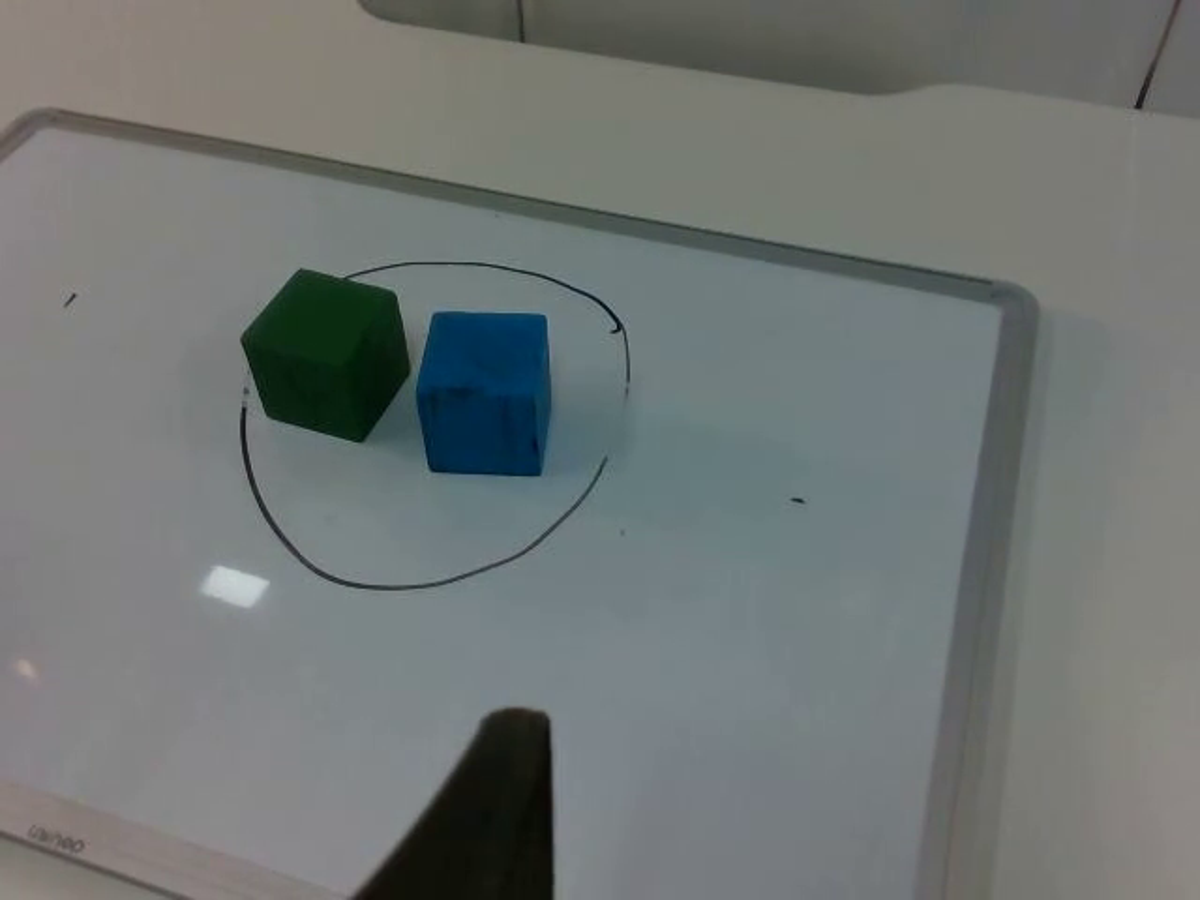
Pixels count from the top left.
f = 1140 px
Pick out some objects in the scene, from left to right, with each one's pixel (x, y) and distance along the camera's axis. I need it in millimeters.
green cube: [327, 355]; 472 mm
blue cube: [484, 381]; 455 mm
whiteboard: [749, 585]; 454 mm

